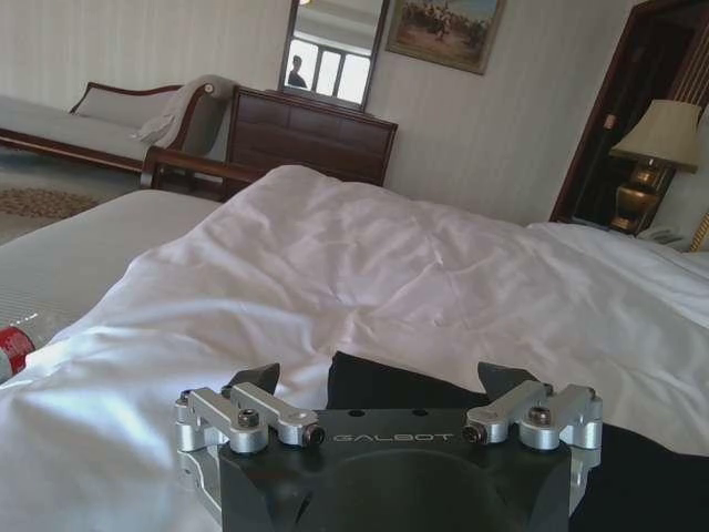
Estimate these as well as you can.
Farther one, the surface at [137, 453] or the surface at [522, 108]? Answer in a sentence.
The surface at [522, 108] lies farther out.
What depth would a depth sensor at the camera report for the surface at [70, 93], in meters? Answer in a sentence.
The camera is 3.36 m from the surface at [70, 93].
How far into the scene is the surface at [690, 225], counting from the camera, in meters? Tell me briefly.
Approximately 2.35 m.
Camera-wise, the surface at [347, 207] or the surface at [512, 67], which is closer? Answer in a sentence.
That would be the surface at [347, 207].
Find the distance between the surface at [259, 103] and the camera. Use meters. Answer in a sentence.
It's about 2.98 m away.
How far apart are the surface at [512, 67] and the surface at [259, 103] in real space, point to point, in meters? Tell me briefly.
Approximately 1.99 m.
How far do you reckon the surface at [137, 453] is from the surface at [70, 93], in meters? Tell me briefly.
Looks like 4.00 m.
